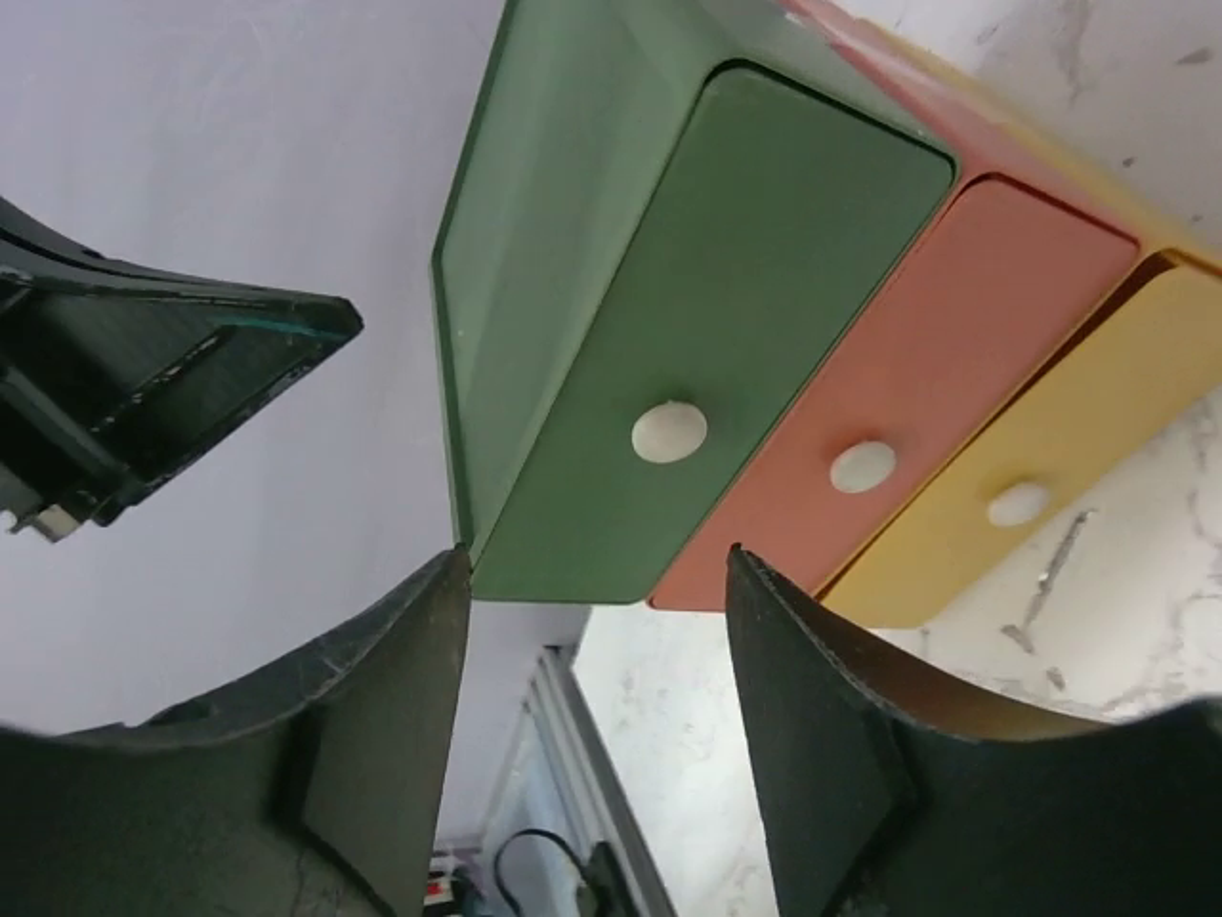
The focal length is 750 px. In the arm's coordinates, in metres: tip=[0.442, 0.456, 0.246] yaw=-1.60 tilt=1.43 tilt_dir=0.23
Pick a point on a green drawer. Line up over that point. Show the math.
Green drawer: at (684, 199)
Where the gripper would land: (1183, 647)
Gap right in the image ≈ 0.025 m (measured in the arm's xy plane; from this camera angle, the point appears left of the landing spot)
Gap up in the image ≈ 0.078 m
Image right, in the arm's axes = (cos(yaw), sin(yaw)) = (cos(-1.60), sin(-1.60)) = (-0.029, -1.000)
Image up, in the arm's axes = (-sin(yaw), cos(yaw)) = (1.000, -0.029)
Move = gap right × image right + gap up × image up = 0.025 × (-0.029, -1.000) + 0.078 × (1.000, -0.029) = (0.077, -0.027) m
Target = tip + move = (0.442, 0.456) + (0.077, -0.027) = (0.519, 0.429) m
Length of the move = √(0.077² + (-0.027)²) = 0.082 m
Lined up already (within 0.02 m)? 0.082 ≥ 0.02, so no
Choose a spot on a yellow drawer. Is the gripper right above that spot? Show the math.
Yellow drawer: at (1152, 358)
Where the gripper would land: (1183, 647)
Gap right in the image ≈ 0.037 m (measured in the arm's xy plane; from this camera angle, the point appears left of the landing spot)
Gap up in the image ≈ 0.080 m
Image right, in the arm's axes = (cos(yaw), sin(yaw)) = (cos(-1.60), sin(-1.60)) = (-0.029, -1.000)
Image up, in the arm's axes = (-sin(yaw), cos(yaw)) = (1.000, -0.029)
Move = gap right × image right + gap up × image up = 0.037 × (-0.029, -1.000) + 0.080 × (1.000, -0.029) = (0.079, -0.039) m
Target = tip + move = (0.442, 0.456) + (0.079, -0.039) = (0.521, 0.417) m
Length of the move = √(0.079² + (-0.039)²) = 0.088 m
Lined up (within 0.02 m)? 0.088 ≥ 0.02, so no
